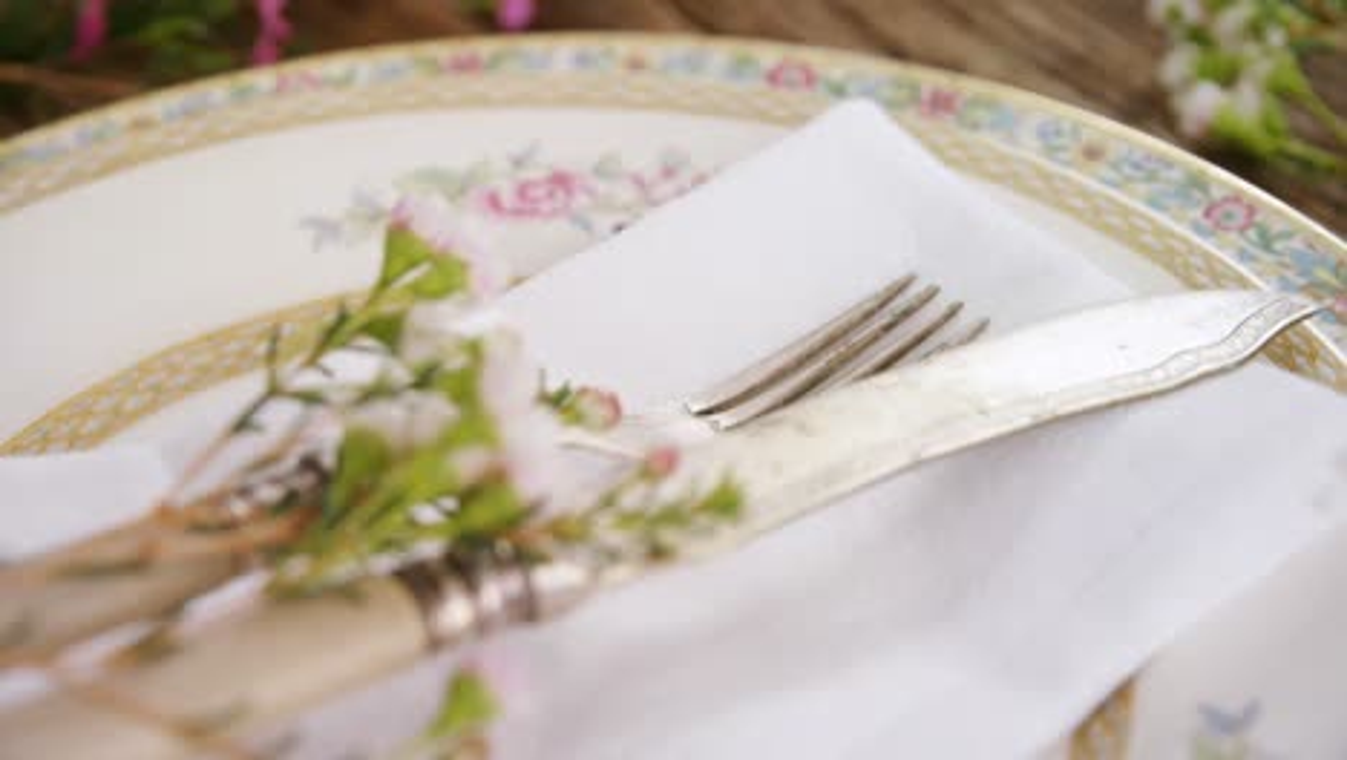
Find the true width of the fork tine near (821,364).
0.2 in
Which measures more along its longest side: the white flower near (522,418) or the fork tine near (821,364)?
the fork tine
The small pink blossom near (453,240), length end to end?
0.8 in
